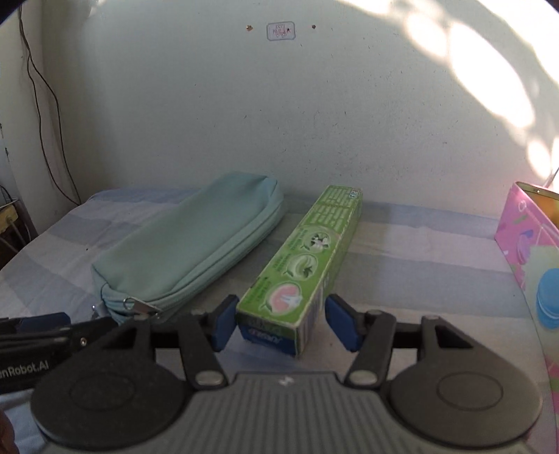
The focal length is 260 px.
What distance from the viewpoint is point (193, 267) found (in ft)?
0.627

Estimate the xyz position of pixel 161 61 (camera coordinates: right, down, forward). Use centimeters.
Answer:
(-17.8, -25.7, 27.7)

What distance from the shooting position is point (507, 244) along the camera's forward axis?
0.662 feet

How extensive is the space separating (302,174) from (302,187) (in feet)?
0.058

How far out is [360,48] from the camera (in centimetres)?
22.3

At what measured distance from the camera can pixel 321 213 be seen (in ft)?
0.771

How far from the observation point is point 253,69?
0.267 meters

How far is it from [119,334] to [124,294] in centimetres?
10.2

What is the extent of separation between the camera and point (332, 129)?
0.291 meters

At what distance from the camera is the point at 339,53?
233 millimetres

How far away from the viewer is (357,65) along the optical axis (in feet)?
0.776

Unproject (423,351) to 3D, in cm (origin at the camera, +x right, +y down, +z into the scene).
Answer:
(4.1, 3.3, 6.5)

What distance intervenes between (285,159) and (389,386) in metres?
0.312

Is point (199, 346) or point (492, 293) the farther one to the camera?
point (492, 293)

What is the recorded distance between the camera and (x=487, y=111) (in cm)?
21.2

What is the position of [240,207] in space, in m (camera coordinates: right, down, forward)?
(-0.047, -0.034, 0.262)

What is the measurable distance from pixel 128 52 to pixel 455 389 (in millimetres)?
494

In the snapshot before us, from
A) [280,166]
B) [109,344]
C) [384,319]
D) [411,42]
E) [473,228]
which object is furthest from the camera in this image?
[280,166]

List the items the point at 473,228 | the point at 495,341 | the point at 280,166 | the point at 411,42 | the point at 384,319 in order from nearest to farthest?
the point at 384,319 < the point at 495,341 < the point at 411,42 < the point at 473,228 < the point at 280,166

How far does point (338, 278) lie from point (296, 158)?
184 millimetres

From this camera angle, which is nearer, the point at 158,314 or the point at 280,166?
the point at 158,314

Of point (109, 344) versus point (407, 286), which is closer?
point (109, 344)

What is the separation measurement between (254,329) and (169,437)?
11.0 cm
